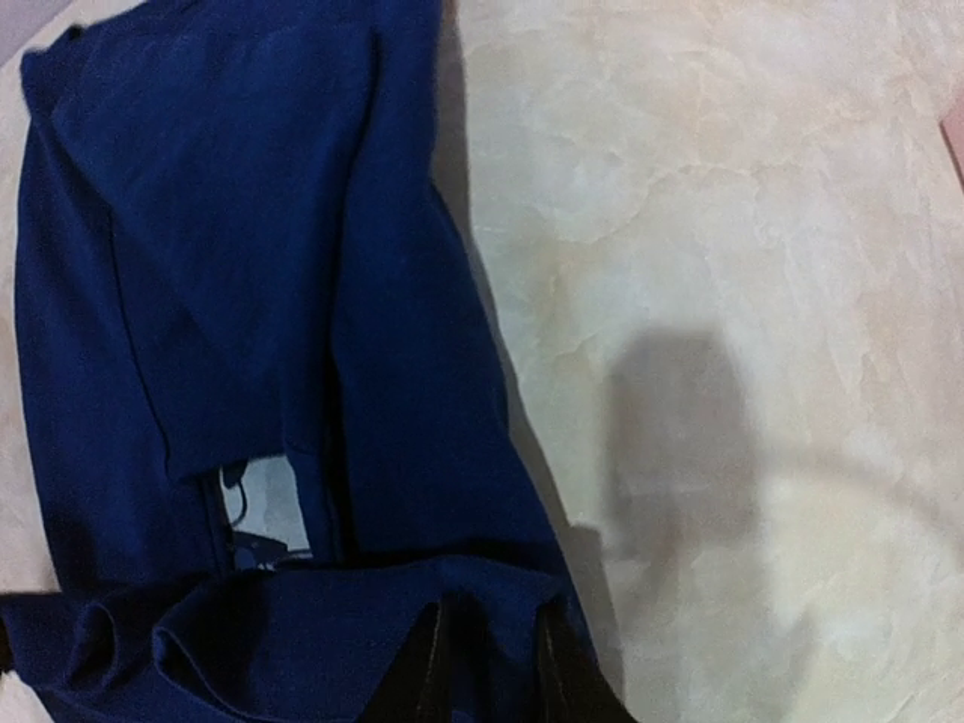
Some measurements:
- What's the remaining forward stroke to the T-shirt near (226, 271)? Answer in a sentence.
- The remaining forward travel before the fingers are even with the T-shirt near (226, 271) is 2.5 inches.
- Tell me how to nudge the arm so it's aiming right at the T-shirt near (226, 271). Answer in a sentence.
- The sideways and vertical offset from the gripper's axis to the T-shirt near (226, 271) is 2.8 inches left and 2.2 inches up.
